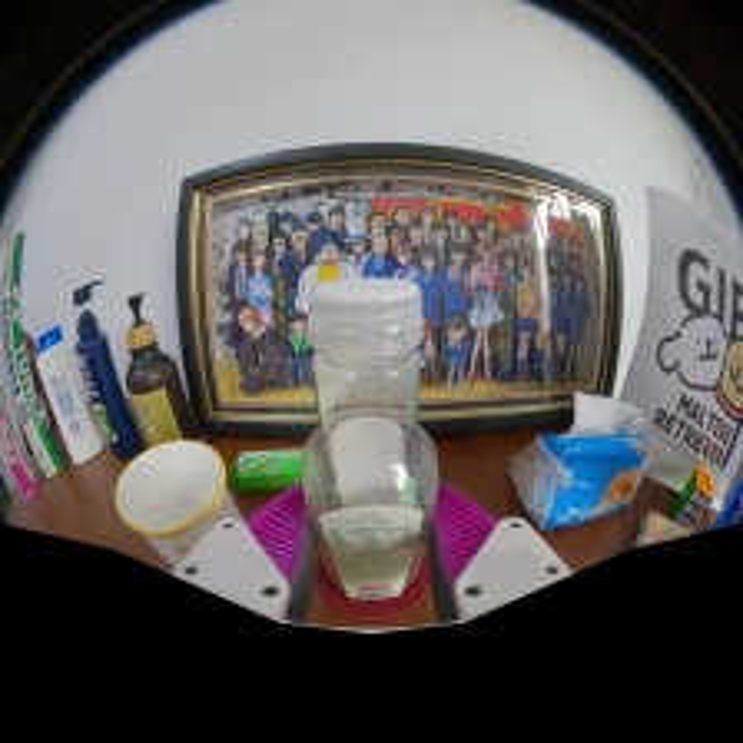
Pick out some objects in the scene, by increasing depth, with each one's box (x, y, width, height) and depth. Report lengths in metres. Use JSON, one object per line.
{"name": "purple coaster", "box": [245, 484, 253, 103], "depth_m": 0.096}
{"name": "white paper cup", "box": [116, 441, 126, 126], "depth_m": 0.179}
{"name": "blue tissue pack", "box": [511, 435, 136, 96], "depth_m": 0.182}
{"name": "brown pump bottle", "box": [126, 295, 73, 153], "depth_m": 0.251}
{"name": "green packet", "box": [232, 448, 70, 43], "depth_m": 0.267}
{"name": "framed picture", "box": [176, 143, 444, 295], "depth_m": 0.299}

